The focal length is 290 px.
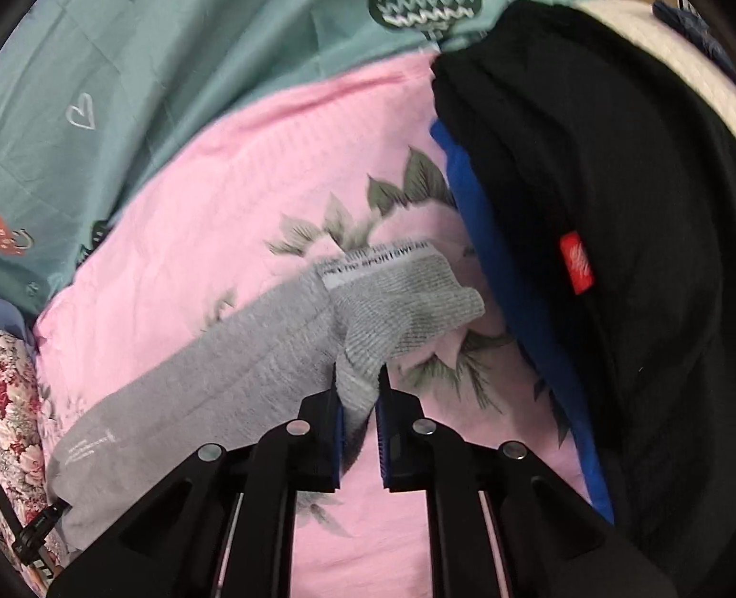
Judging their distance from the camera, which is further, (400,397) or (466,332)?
(466,332)

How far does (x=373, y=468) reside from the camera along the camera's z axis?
12.3cm

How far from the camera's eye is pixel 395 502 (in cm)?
11.4

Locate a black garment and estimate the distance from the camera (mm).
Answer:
(605, 224), 74 mm

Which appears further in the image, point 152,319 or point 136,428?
point 152,319

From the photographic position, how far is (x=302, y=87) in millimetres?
227

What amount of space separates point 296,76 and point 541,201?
0.29m

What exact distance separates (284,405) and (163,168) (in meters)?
0.30

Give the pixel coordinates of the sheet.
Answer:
[252, 214]

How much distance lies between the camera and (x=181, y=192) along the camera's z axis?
0.23m

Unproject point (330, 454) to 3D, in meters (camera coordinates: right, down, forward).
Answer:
(-0.010, 0.040, 0.068)

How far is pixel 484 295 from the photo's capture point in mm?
142

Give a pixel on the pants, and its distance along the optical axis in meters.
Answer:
(214, 381), 0.152 meters

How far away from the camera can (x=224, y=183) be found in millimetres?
225

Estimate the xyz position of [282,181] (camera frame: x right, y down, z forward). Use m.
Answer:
(-0.066, -0.091, 0.208)

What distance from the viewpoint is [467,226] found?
141 mm

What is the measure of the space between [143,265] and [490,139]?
0.31m

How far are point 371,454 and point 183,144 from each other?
353 millimetres

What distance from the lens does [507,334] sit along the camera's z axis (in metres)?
0.13

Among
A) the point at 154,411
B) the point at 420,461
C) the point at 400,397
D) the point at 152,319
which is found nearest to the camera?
the point at 420,461
